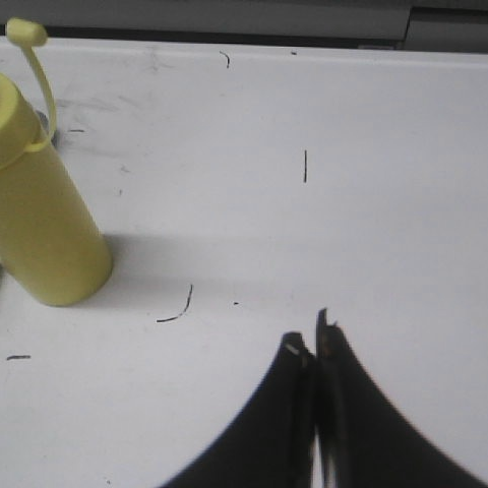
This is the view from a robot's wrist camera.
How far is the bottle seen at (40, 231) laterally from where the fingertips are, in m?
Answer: 0.157 left
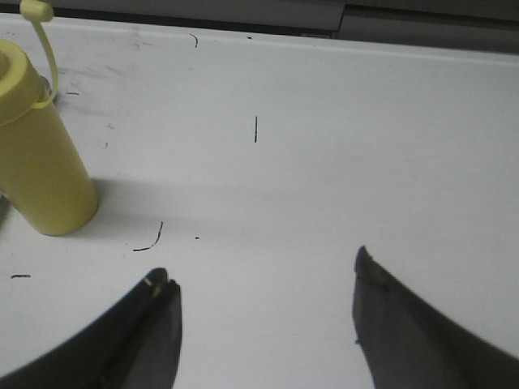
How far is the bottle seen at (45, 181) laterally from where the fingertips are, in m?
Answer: 0.160 left
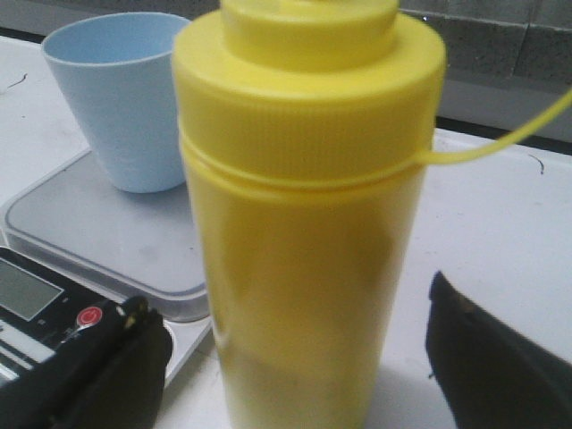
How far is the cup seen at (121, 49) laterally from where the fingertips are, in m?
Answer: 0.097 left
